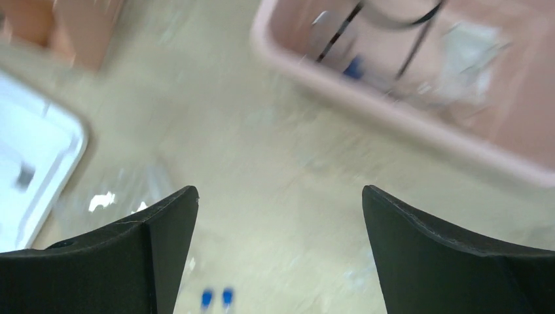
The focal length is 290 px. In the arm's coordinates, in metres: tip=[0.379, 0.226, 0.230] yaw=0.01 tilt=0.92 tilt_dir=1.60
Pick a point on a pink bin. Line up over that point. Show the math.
Pink bin: pixel (484, 117)
Spot straight below the gripper: (287, 176)
Gap right in the picture ~ 0.237 m
Gap up in the picture ~ 0.071 m
Picture right, in the arm's axes = (cos(yaw), sin(yaw)) = (cos(0.01), sin(0.01)) = (1.000, 0.010)
Picture up, in the arm's axes = (-sin(yaw), cos(yaw)) = (-0.010, 1.000)
Move = gap right * picture right + gap up * picture up = 0.237 * (1.000, 0.010) + 0.071 * (-0.010, 1.000) = (0.236, 0.073) m
Goal = tip + move = (0.379, 0.226) + (0.236, 0.073) = (0.615, 0.299) m
Length of the move = sqrt(0.236**2 + 0.073**2) = 0.247 m
Lined up to begin with (within 0.02 m)? 0.247 >= 0.02, so no
